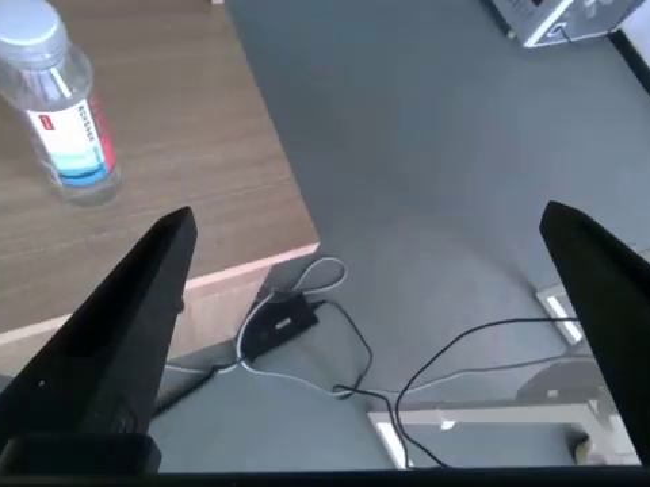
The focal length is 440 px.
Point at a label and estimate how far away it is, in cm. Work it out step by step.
Position in the image: (69, 129)
Edge pixels: (48, 151), (107, 131)
Size in pixels = sqrt((107 - 48)^2 + (151 - 131)^2) = 62 px
True size ≈ 4.5 cm
Depth = focal length * true size / size in pixels = 440 * 4.5 / 62 = 31.9 cm
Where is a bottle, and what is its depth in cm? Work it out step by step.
Position in the image: (39, 66)
Edge pixels: (21, 116), (91, 75)
Size in pixels = sqrt((91 - 21)^2 + (116 - 75)^2) = 81 px
True size ≈ 5.1 cm
Depth = focal length * true size / size in pixels = 440 * 5.1 / 81 = 27.7 cm
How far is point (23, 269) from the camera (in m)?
0.38
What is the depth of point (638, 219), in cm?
185.1
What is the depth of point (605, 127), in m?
2.02
